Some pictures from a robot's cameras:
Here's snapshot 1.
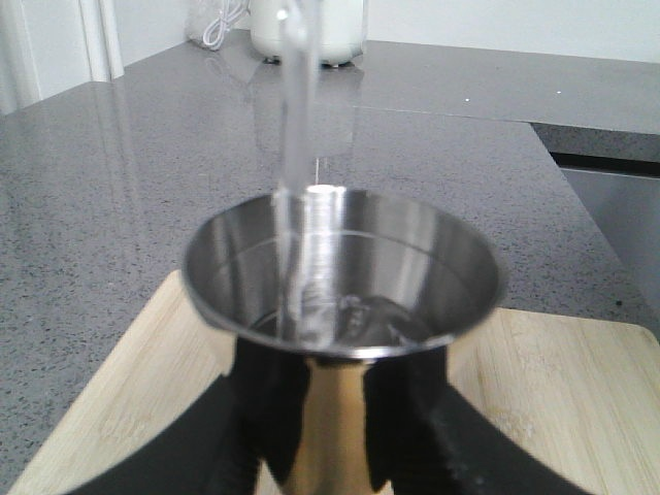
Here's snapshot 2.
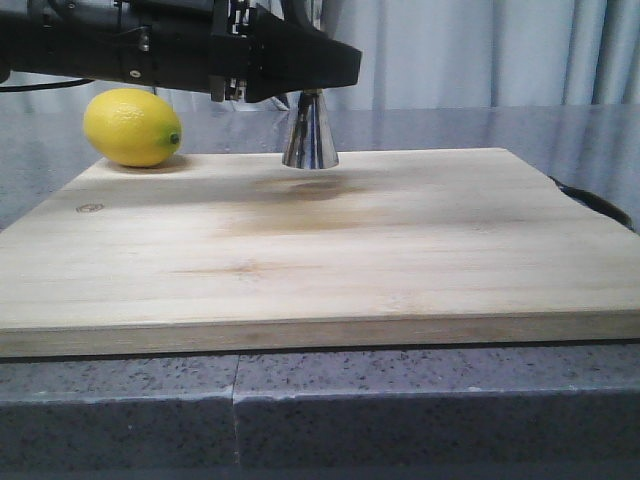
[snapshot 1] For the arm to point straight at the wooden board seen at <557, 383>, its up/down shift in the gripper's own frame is 86 mm down.
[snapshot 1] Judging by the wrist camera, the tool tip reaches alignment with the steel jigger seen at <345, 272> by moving up.
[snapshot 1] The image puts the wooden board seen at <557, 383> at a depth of 248 mm.
